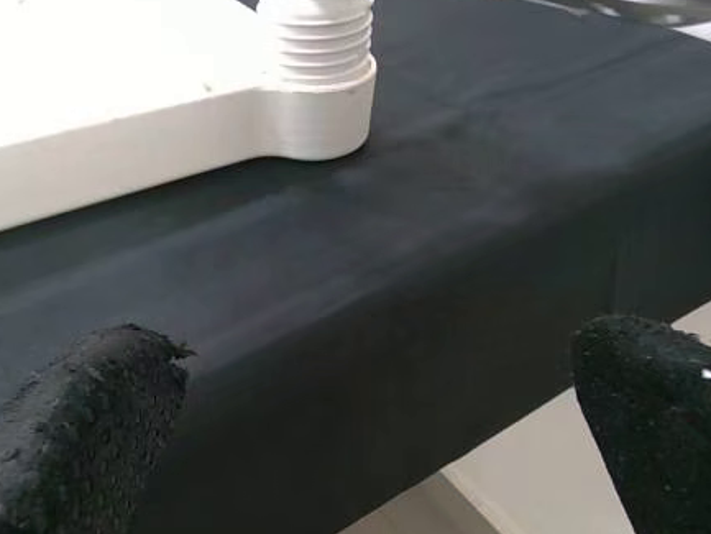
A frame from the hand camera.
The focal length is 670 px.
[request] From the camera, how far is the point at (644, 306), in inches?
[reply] Around 13.7 in
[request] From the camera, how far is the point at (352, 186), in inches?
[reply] Around 11.2 in
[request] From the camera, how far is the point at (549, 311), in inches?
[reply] Around 11.7 in
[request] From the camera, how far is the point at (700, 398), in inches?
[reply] Around 2.9 in
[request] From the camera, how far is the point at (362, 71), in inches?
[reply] Around 11.4 in
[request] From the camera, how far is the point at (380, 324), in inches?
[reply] Around 9.4 in
